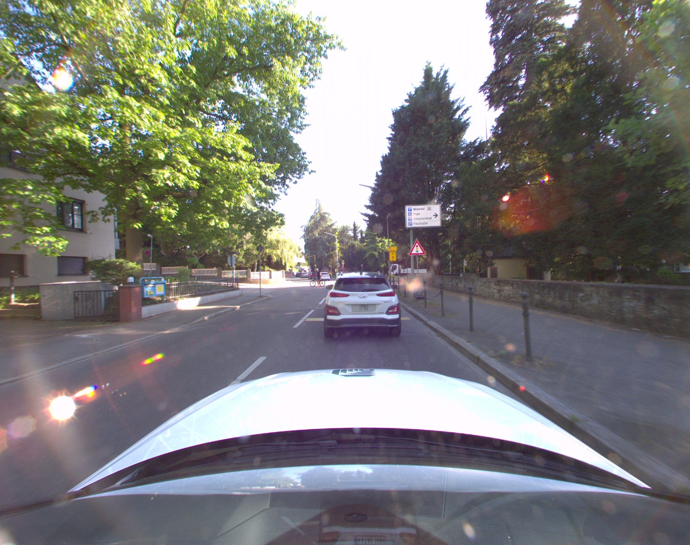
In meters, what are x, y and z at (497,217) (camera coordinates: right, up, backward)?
(8.06, 2.89, -14.05)

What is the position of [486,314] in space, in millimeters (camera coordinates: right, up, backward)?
(4101, -1281, -7766)

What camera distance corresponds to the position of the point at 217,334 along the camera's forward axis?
22.2 feet

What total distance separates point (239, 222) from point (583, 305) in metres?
19.0

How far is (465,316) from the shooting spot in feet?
25.1

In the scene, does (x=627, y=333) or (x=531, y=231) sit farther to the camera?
(x=531, y=231)

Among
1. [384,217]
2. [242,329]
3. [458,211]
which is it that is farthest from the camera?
[384,217]

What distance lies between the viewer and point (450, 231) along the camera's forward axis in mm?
18143

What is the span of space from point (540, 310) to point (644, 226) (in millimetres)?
4792

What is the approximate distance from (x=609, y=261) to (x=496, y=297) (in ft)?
12.5

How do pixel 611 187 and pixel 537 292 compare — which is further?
pixel 611 187

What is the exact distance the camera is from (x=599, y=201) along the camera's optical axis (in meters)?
9.21

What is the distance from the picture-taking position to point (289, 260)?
109ft

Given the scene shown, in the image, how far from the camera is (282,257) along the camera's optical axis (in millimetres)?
32349

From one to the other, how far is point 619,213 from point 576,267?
230 cm

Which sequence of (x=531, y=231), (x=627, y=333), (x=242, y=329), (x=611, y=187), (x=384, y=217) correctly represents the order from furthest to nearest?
(x=384, y=217)
(x=531, y=231)
(x=611, y=187)
(x=242, y=329)
(x=627, y=333)

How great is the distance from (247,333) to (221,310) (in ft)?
16.1

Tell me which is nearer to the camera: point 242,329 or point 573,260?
point 242,329

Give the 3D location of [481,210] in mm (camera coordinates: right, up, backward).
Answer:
(6329, 2882, -12455)

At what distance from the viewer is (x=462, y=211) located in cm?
1441

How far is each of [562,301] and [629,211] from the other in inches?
184

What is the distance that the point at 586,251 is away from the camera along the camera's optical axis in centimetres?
969

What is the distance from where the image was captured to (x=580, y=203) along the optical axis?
9.57 metres
